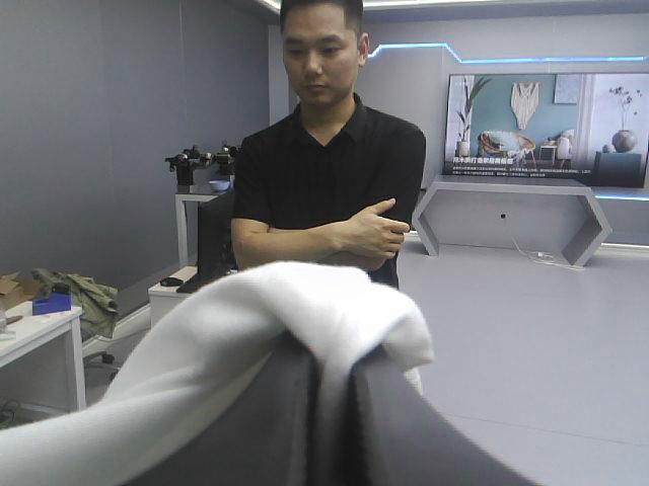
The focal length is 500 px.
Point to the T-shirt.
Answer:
(305, 305)

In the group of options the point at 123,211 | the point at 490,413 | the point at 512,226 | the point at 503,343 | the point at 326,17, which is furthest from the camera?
the point at 512,226

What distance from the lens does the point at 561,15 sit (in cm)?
540.9

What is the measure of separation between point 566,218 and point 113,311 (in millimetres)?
3926

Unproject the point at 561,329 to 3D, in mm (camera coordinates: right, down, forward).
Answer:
(1556, 721, 3307)

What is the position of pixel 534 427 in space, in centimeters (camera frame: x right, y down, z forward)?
(95.9, 94.6, 229.4)

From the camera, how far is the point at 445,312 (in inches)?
139.70

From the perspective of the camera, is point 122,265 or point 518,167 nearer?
point 122,265

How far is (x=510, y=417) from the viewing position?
2363mm

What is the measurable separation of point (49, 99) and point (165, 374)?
3.453 metres

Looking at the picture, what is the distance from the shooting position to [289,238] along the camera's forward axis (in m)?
1.085

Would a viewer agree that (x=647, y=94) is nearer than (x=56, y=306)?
No

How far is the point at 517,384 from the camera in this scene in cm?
265.1

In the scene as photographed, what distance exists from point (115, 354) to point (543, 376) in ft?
8.241

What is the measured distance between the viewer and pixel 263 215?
1232 millimetres

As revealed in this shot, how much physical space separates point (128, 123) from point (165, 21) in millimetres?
991

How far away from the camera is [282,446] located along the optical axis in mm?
68

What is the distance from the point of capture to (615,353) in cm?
298.0
